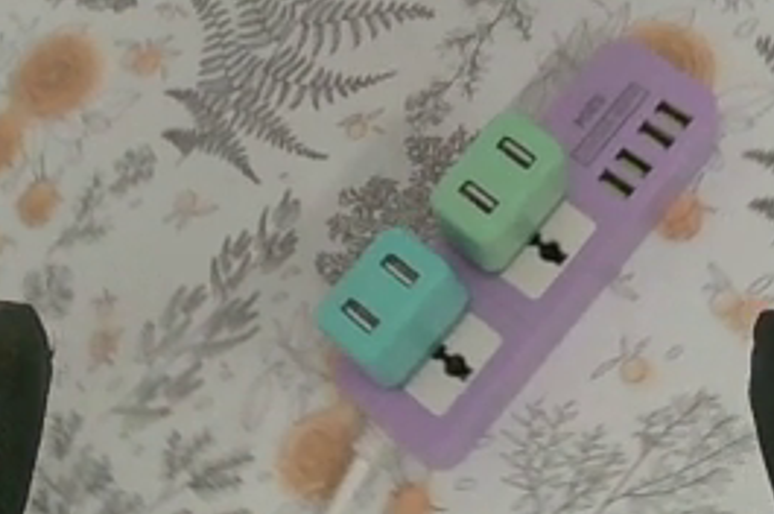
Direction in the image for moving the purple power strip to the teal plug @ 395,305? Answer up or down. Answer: down
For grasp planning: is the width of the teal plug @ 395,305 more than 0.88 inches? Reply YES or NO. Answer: YES
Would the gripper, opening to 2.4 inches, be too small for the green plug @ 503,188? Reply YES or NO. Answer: NO
